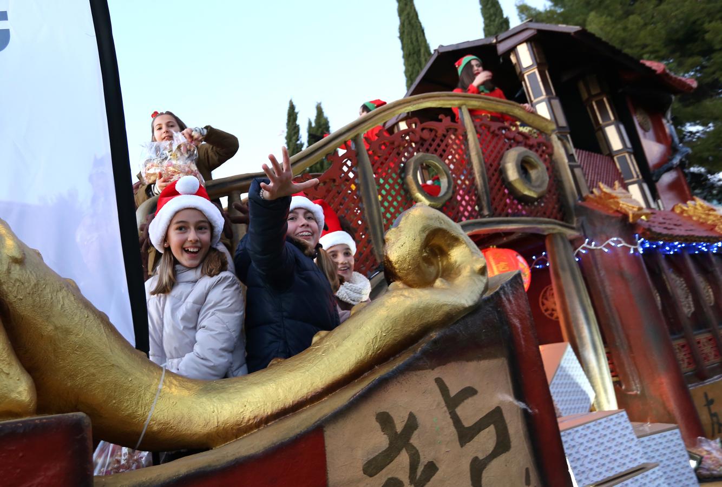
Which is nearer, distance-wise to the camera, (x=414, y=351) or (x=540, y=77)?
(x=414, y=351)

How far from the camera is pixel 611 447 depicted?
93.0 inches

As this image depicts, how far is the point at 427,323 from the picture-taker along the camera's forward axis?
1.09 metres

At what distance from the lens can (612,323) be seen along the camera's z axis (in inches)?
205

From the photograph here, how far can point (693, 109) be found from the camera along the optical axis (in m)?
10.1

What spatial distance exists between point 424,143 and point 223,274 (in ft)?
9.48

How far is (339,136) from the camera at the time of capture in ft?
11.5

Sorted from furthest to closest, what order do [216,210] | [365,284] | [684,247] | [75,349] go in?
[684,247] → [365,284] → [216,210] → [75,349]

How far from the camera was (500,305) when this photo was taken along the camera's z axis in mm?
1226

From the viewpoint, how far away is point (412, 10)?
55.3 feet

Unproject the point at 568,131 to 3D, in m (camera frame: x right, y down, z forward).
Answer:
(2.51, -1.35, 5.88)

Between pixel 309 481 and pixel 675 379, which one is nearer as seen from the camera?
pixel 309 481

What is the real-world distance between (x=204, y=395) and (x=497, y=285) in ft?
2.52

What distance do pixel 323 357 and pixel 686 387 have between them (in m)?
5.48

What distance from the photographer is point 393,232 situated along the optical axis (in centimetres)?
113

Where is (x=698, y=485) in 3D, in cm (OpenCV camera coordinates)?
(216, 155, 311)

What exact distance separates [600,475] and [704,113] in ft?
33.4

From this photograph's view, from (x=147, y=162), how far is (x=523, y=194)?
351cm

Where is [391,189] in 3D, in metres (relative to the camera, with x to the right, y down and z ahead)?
(0.24, -0.43, 3.81)

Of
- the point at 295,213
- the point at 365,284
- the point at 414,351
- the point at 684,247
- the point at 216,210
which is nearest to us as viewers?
the point at 414,351

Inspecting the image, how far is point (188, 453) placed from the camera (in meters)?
1.05

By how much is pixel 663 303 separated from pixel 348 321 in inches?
276

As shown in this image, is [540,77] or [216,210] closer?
[216,210]
